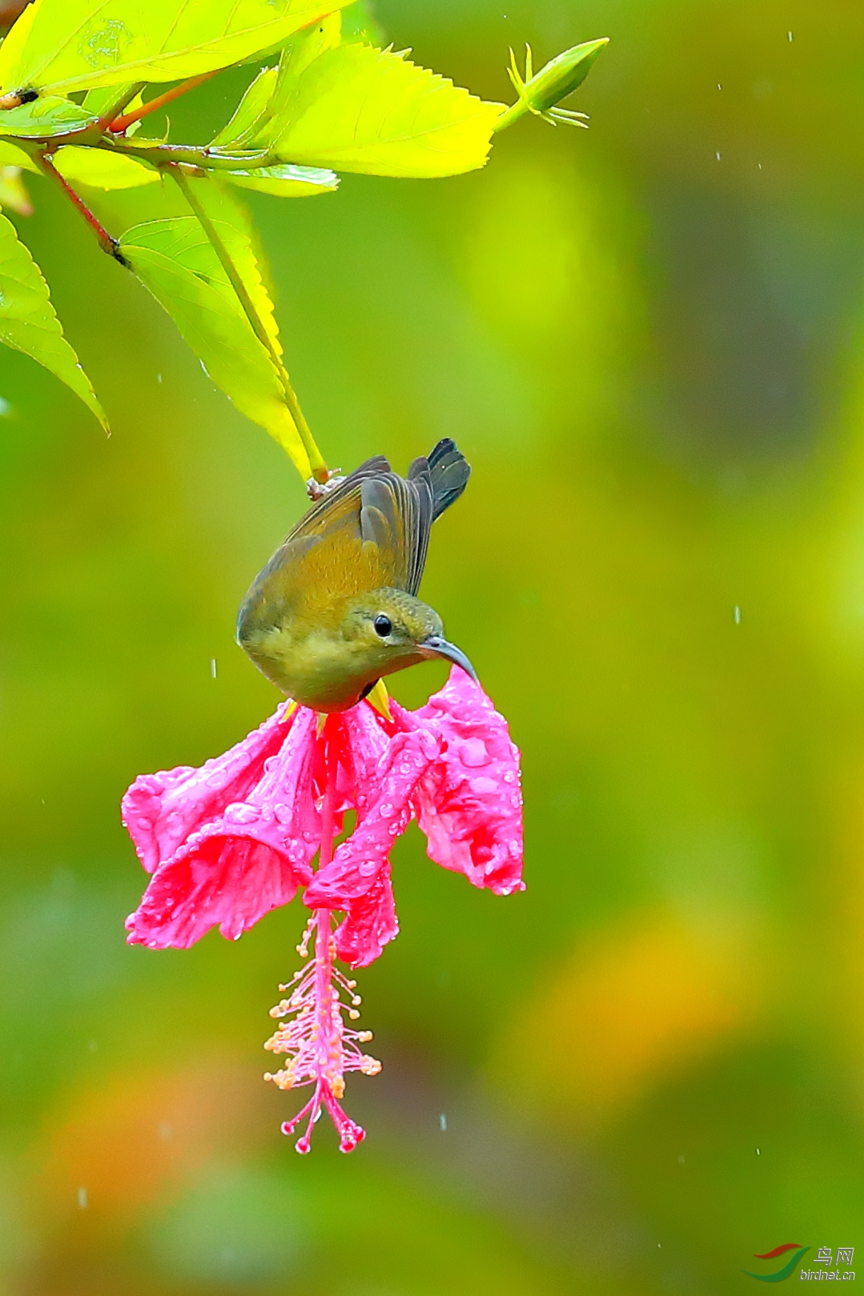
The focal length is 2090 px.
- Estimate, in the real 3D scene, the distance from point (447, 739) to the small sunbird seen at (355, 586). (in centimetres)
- About 4.6 centimeters
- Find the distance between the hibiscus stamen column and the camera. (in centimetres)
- About 45.8 centimeters
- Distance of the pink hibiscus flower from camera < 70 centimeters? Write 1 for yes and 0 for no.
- 1
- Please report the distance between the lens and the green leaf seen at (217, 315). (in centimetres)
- About 42.0 centimeters
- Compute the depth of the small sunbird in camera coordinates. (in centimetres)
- About 46.7 centimeters
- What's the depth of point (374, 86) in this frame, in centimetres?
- About 39.4 centimeters
